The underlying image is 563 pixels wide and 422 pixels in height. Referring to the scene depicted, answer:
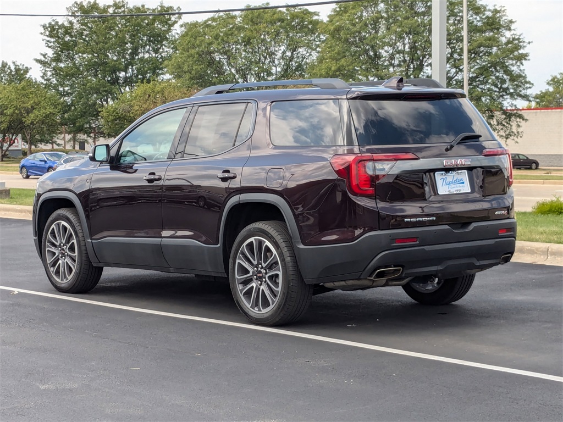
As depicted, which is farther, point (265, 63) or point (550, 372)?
point (265, 63)

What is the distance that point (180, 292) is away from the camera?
861 centimetres

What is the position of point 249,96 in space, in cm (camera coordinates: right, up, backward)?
(-29, 102, -718)

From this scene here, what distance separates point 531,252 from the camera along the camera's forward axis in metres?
10.5

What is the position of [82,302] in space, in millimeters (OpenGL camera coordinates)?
(-1979, -912, -8039)

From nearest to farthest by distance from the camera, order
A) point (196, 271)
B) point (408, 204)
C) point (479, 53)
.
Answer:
point (408, 204)
point (196, 271)
point (479, 53)

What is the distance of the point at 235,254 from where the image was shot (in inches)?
271

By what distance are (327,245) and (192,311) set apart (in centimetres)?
186

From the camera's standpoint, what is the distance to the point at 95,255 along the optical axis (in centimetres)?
821

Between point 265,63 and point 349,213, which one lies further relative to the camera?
point 265,63

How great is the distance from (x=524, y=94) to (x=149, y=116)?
41563mm

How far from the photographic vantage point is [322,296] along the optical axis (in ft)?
27.3

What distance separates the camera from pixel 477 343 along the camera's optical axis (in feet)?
20.1

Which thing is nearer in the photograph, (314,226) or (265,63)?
(314,226)

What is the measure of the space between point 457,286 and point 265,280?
195cm

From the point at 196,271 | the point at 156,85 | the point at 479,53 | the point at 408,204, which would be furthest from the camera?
the point at 156,85

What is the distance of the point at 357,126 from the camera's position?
6.33 meters

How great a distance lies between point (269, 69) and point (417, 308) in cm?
5764

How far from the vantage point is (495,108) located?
45.5 m

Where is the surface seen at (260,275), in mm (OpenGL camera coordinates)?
(-172, -535, -6738)

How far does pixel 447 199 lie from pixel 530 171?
45536mm

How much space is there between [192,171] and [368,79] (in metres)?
41.1

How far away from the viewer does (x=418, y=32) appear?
4797cm
